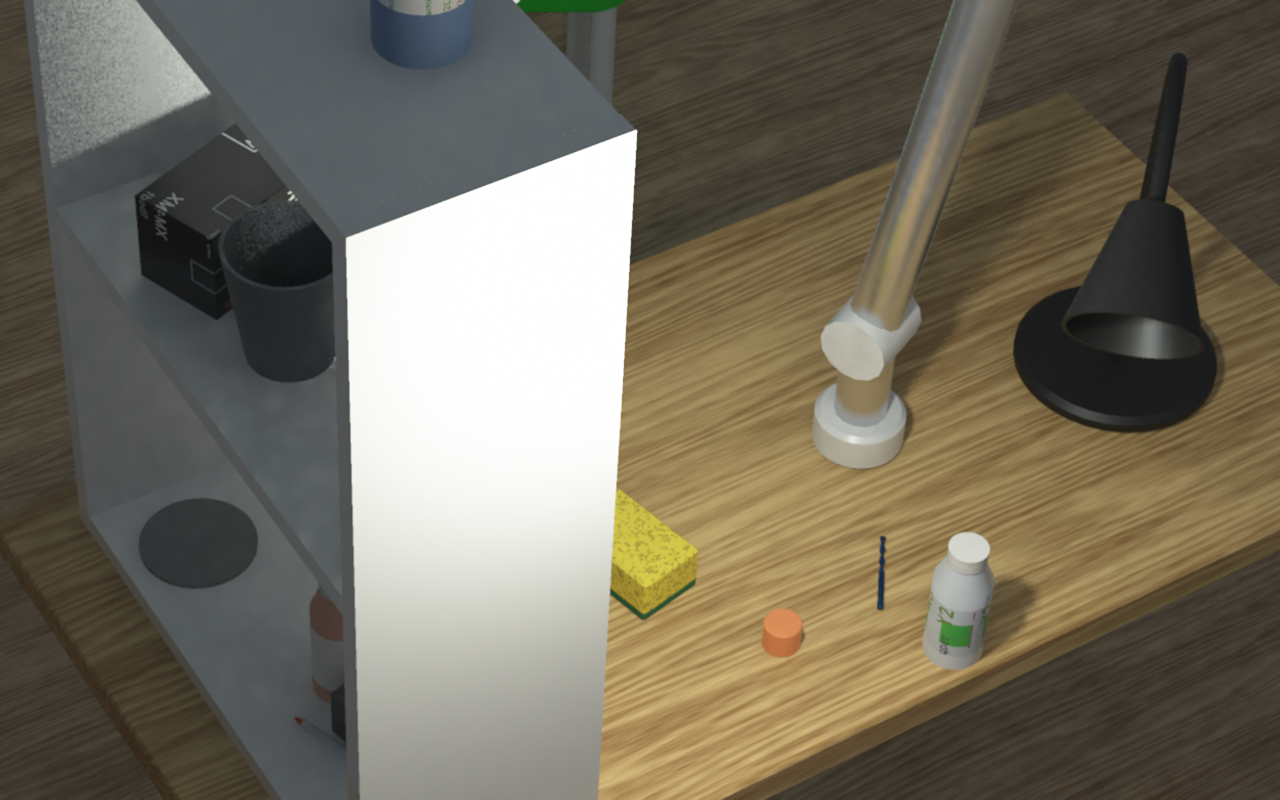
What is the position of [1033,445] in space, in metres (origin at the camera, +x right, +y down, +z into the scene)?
(0.313, 0.036, 2.624)

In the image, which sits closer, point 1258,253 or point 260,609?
point 260,609

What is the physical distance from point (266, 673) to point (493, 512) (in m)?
0.425

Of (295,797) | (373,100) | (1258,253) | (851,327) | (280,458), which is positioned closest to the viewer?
(373,100)

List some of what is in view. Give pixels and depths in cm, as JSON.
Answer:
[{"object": "sponge", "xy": [648, 559], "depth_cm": 246.5}, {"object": "cup", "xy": [281, 290], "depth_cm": 209.4}]

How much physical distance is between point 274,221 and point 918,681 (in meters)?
0.621

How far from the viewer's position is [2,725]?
342.8cm

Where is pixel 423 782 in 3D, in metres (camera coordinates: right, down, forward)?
(-0.143, 0.253, 2.183)

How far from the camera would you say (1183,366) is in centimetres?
267.1

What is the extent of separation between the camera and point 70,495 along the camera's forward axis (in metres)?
2.539

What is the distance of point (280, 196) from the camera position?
7.214 ft

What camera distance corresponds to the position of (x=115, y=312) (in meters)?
2.377

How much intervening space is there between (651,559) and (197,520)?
1.137 ft

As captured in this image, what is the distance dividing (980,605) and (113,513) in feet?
2.162

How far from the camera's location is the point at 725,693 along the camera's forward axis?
7.965 feet

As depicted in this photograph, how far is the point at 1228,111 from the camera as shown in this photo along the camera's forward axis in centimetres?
423.0

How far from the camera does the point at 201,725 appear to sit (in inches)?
93.87

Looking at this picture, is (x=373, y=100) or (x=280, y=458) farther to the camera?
(x=280, y=458)
